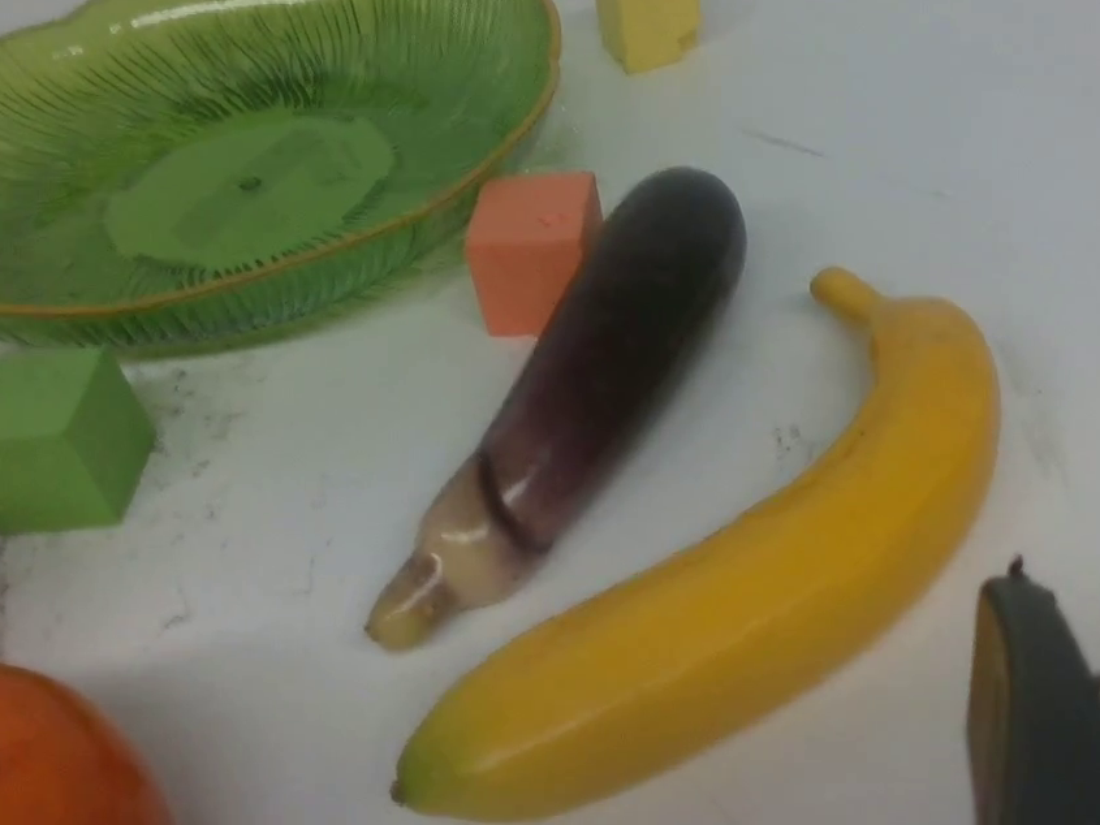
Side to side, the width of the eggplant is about 1.3 in.
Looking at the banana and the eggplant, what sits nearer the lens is the banana.
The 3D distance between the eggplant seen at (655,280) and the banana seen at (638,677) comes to 4.8 in.
